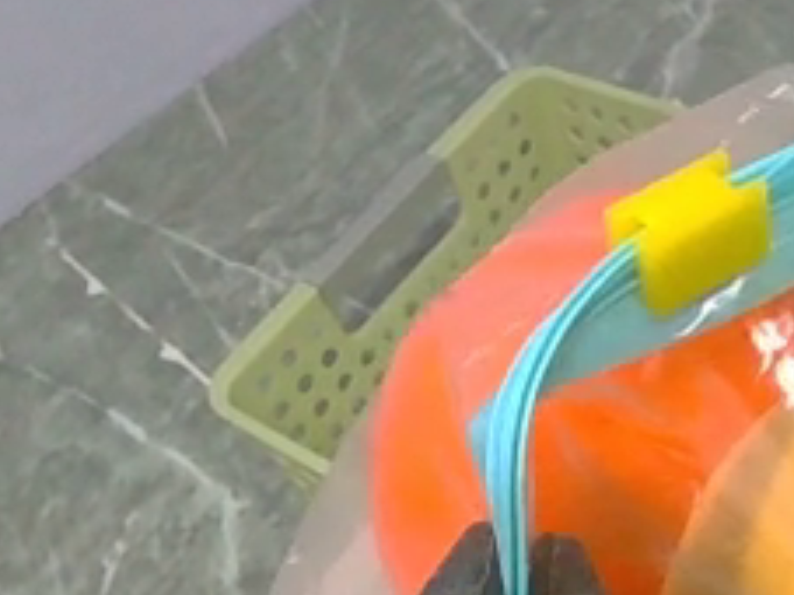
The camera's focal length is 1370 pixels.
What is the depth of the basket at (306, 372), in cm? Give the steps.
Real size ≈ 20.4 cm
Opposite edges: (255, 435), (594, 82)
Size in pixels = √((594 - 255)² + (435 - 82)²) = 489 px
Depth = focal length · real size / size in pixels = 1370 · 20.4 / 489 = 57.2 cm
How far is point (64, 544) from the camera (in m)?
0.59
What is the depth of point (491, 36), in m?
0.75
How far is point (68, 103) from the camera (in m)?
0.73
